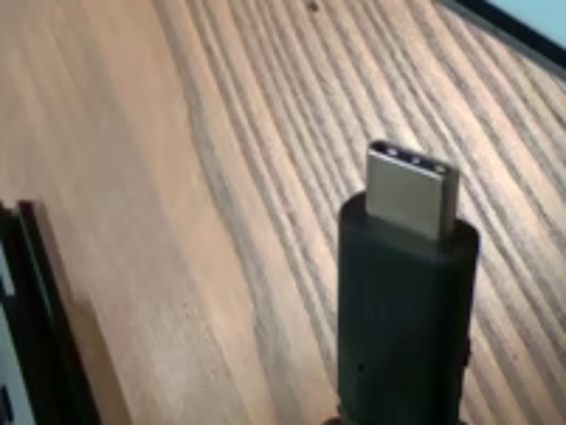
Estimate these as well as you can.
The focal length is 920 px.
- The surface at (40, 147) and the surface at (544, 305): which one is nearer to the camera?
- Pretty sure it's the surface at (544, 305).
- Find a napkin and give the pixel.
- I don't see a napkin.
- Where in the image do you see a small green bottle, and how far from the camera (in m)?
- This image doesn't seem to have a small green bottle in it.
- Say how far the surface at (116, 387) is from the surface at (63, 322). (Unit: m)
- Close to 0.045 m.
